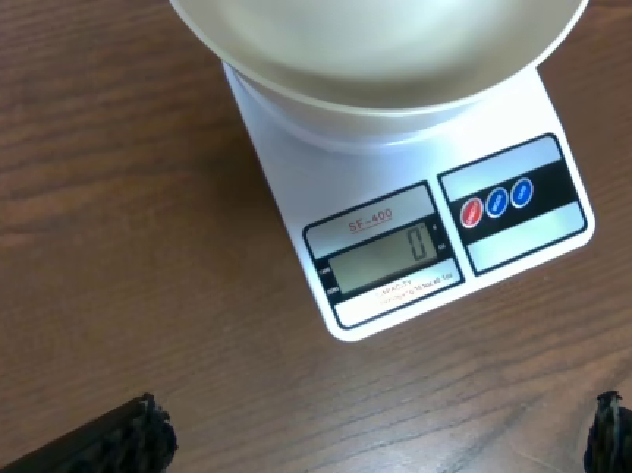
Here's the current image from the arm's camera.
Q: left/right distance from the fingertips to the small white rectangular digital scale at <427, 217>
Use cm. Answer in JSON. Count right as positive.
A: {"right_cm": 2.2}
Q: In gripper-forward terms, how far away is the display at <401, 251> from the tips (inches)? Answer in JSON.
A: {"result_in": 5.8}
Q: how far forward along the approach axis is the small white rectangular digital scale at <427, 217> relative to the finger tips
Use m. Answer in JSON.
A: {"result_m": 0.155}
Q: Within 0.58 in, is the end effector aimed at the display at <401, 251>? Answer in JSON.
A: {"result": false}
